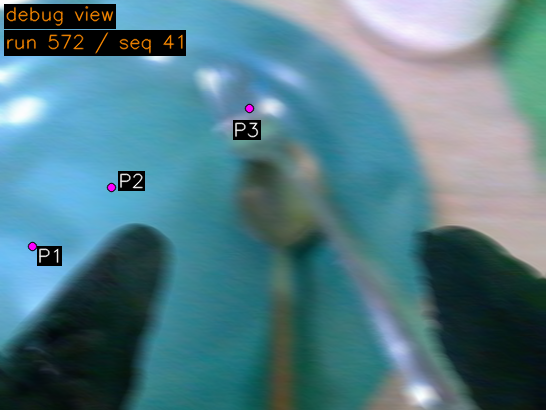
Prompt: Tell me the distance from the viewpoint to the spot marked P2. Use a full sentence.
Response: The range from the camera to the spot marked P2 is 16.1 cm.

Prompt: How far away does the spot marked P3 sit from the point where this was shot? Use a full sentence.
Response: The distance from the camera to the spot marked P3 is 17.9 cm.

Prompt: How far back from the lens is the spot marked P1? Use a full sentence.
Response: In this image, the depth of the spot marked P1 is roughly 14.6 cm.

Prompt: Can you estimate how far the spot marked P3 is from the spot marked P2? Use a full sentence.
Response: Between the spot marked P2 and the spot marked P3, the distance is 7.0 cm.

